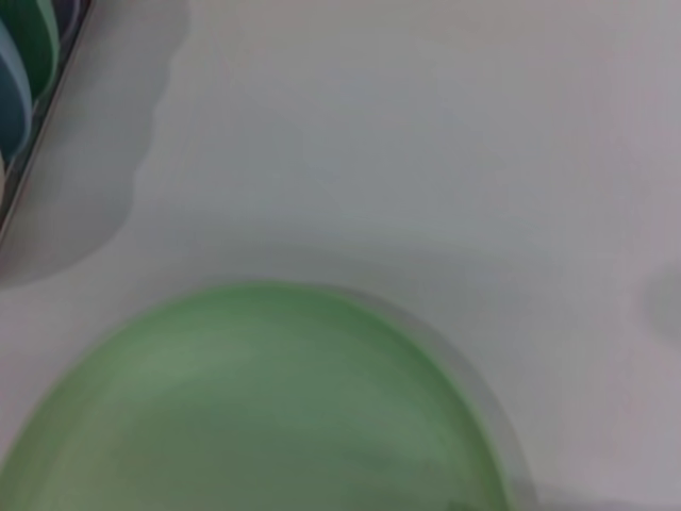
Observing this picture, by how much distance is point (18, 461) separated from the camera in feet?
0.88

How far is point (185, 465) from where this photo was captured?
267mm

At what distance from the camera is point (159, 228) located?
310 mm

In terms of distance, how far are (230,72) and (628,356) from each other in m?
0.23

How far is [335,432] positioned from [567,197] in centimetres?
13.8

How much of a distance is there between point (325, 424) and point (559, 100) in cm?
17.6

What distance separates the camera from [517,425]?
9.71 inches

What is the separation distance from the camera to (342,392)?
26.3cm

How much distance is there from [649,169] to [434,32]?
0.12 meters

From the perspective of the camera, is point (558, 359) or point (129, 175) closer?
point (558, 359)

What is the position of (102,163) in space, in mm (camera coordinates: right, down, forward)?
(-125, -48, 332)

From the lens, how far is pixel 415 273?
0.905 feet

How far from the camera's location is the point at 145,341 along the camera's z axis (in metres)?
0.28

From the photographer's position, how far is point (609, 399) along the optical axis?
24.4 cm

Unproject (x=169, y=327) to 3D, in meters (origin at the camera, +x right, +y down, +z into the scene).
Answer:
(-0.077, 0.030, 0.278)

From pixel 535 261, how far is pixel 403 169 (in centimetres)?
7.2

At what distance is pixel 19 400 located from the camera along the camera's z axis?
0.29 meters

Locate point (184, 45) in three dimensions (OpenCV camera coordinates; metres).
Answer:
(-0.088, -0.115, 0.352)

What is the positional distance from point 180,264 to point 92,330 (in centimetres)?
5.0

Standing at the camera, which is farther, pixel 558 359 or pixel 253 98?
pixel 253 98
